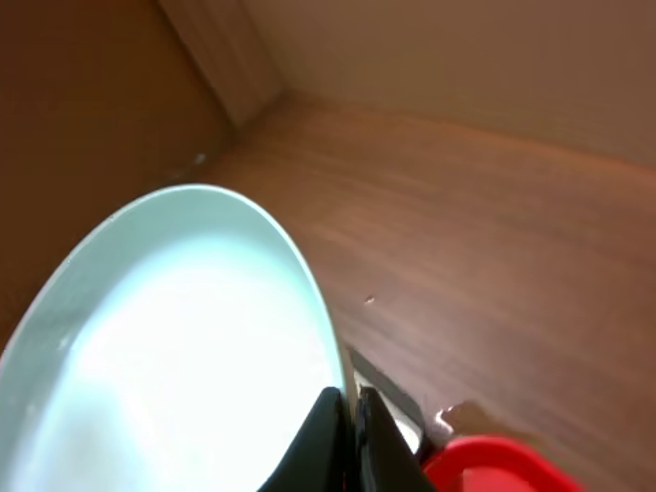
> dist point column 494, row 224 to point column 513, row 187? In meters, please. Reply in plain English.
From point column 494, row 224 to point column 513, row 187 it is 0.045 m.
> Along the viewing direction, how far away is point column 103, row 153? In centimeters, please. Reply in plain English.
Point column 103, row 153 is at a depth of 61.8 cm.
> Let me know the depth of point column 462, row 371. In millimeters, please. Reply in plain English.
Point column 462, row 371 is at a depth of 310 mm.
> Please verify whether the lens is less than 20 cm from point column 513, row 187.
no
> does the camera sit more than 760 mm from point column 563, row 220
no
